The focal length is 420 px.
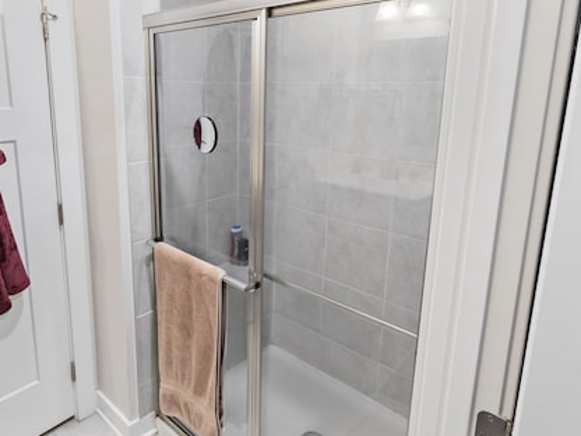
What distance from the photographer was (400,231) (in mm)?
1733

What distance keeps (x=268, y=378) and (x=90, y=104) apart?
1.24 m

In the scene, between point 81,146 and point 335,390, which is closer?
point 81,146

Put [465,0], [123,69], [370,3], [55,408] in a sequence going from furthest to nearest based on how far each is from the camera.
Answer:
[55,408], [123,69], [370,3], [465,0]

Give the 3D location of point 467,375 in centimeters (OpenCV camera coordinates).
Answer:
(26, 24, 70)

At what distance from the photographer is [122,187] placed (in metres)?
1.50

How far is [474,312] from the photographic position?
67 centimetres

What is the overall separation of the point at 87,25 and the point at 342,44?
92 centimetres

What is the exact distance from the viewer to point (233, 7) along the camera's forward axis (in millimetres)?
1177

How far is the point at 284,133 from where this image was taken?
4.70 ft

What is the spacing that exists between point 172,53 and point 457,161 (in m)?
1.18

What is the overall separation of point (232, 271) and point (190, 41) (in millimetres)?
816

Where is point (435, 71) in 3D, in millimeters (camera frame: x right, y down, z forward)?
(450, -468, 1384)

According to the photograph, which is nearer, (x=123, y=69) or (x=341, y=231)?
(x=123, y=69)

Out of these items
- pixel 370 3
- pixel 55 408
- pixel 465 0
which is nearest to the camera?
pixel 465 0

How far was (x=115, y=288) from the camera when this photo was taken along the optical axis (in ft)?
5.38

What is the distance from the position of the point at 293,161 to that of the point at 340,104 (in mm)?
261

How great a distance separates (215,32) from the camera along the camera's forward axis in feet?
4.34

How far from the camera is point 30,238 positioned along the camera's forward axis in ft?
4.98

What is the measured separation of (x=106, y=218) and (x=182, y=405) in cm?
79

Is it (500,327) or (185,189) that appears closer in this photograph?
(500,327)

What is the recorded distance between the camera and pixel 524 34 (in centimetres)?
56

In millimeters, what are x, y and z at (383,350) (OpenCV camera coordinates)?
(373, 545, 1878)
